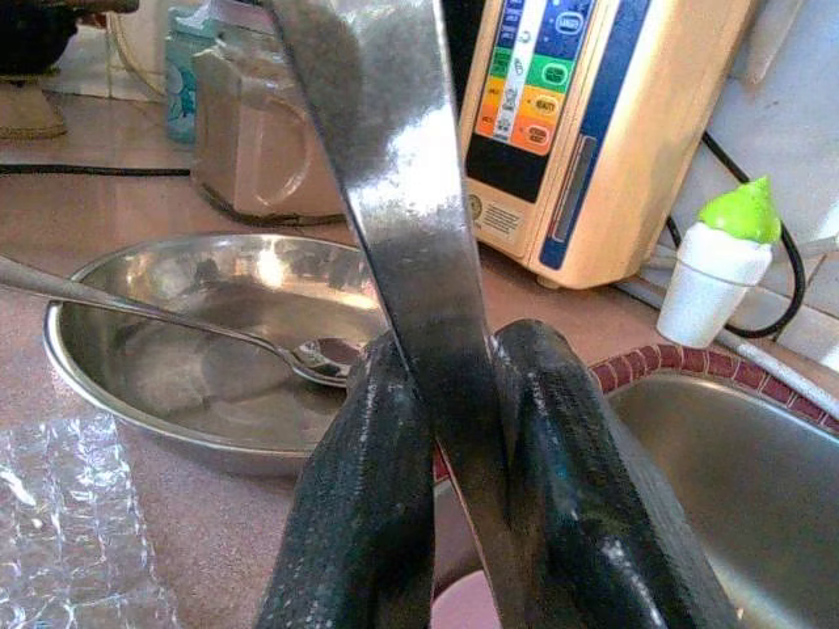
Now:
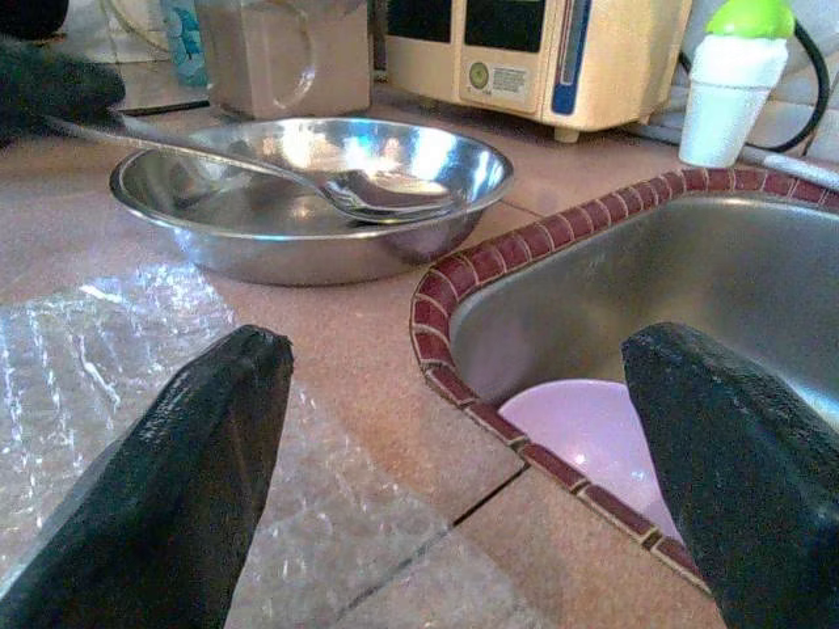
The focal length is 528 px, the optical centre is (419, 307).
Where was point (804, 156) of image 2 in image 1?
[774, 343]
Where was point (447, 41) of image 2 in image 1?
hidden
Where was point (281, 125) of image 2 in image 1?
[258, 241]
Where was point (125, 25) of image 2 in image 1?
[126, 64]
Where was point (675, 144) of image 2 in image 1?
[655, 309]
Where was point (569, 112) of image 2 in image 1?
[556, 267]
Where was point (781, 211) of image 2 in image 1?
[750, 403]
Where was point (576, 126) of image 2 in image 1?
[560, 282]
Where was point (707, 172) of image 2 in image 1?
[683, 350]
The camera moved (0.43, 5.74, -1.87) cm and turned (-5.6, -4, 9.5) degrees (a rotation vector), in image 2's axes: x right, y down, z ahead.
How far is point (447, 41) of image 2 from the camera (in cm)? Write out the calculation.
In image 1: hidden, so can't triangulate
Depth: about 41.7 cm
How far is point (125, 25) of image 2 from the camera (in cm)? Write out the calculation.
In image 1: (126, 64)
Lens distortion: small
Corrected for the turn = (126, 64) rotated by (5.6, 4, -9.5) degrees = (120, 60)
Disparity in y = 60 - 25 = 35 px
Pixels from centre = 60 - 307 = -247 px
Depth = (focal length * move down - pixels from centre * move ahead) / disparity = (528 * 5.74 - (-247) * (-1.87)) / 35 = (3030.72 - 461.89) / 35 = 2568.83 / 35 = 73.4 cm
